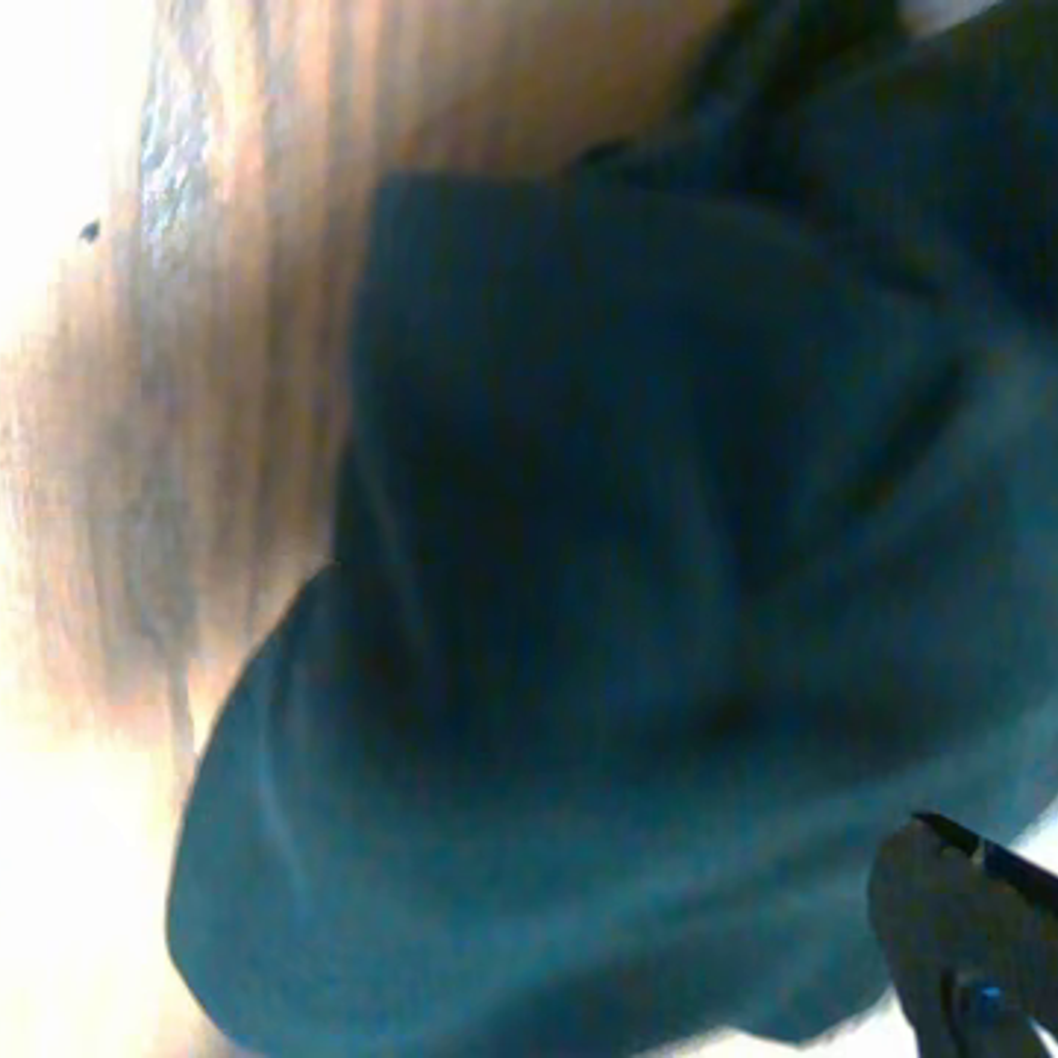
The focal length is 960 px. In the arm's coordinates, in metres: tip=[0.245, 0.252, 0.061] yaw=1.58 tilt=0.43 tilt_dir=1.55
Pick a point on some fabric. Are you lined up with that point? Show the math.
Fabric: pixel (797, 371)
Spot straight below the gripper: (233, 543)
Gap right in the picture ≈ 0.072 m
Gap up in the picture ≈ 0.032 m
Picture right, in the arm's axes = (cos(yaw), sin(yaw)) = (cos(1.58), sin(1.58)) = (-0.009, 1.000)
Picture up, in the arm's axes = (-sin(yaw), cos(yaw)) = (-1.000, -0.009)
Move = gap right × picture right + gap up × picture up = 0.072 × (-0.009, 1.000) + 0.032 × (-1.000, -0.009) = (-0.033, 0.072) m
Target = tip + move = (0.245, 0.252) + (-0.033, 0.072) = (0.212, 0.324) m
Length of the move = √((-0.033)² + 0.072²) = 0.079 m
Lined up (within 0.02 m)? 0.079 ≥ 0.02, so no
